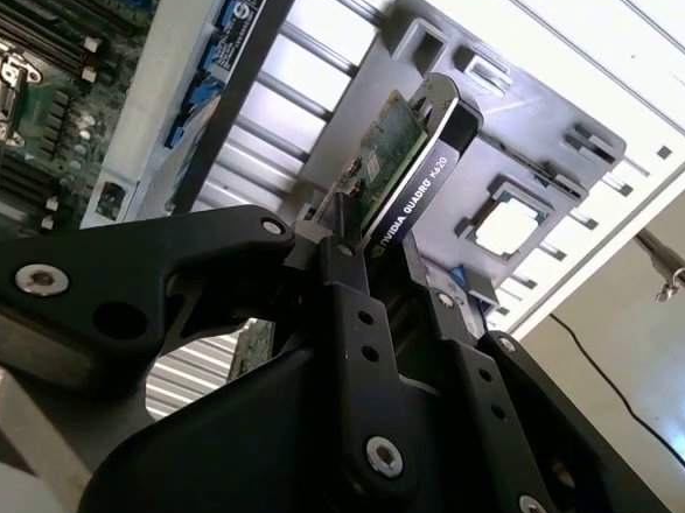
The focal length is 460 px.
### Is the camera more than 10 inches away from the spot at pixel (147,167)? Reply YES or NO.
NO

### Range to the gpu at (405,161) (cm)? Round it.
about 13 centimeters

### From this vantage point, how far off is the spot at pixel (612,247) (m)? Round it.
about 0.42 meters

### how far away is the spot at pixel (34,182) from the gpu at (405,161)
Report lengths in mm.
about 360 millimeters

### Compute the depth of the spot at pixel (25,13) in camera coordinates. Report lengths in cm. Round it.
about 30 centimeters

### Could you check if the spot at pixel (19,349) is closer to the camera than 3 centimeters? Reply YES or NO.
NO

